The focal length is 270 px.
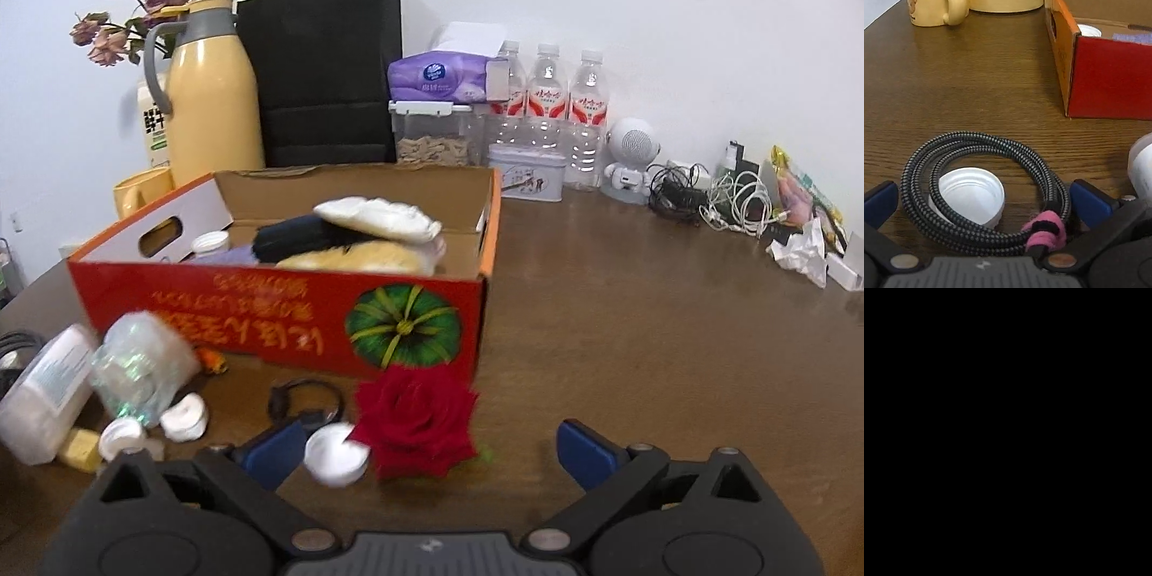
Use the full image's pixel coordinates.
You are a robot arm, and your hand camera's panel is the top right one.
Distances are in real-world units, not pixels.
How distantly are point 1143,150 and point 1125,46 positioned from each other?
70 mm

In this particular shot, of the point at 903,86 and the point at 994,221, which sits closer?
the point at 994,221

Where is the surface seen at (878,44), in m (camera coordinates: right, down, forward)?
(-0.177, -0.134, 0.320)

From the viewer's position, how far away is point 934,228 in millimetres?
125

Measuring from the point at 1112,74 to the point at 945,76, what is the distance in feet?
0.529

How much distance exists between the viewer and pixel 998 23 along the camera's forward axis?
14.01 inches

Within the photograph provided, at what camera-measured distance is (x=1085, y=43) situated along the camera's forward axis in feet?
0.524

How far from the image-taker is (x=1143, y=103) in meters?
0.192

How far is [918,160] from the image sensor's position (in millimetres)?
158

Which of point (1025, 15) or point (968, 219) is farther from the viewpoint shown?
point (1025, 15)

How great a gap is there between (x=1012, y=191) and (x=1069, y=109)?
0.082 m

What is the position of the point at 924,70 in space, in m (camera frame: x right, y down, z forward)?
(-0.087, -0.076, 0.266)

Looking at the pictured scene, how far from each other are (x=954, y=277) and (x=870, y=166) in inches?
5.84

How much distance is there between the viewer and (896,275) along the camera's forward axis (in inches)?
2.12

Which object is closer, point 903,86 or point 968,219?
point 968,219

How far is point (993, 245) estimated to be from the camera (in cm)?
12.0

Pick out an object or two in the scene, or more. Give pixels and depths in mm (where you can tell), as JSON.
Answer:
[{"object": "brown table", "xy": [914, 92], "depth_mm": 239}, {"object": "coiled gray cable", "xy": [1047, 176]}]

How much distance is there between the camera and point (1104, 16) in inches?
13.82
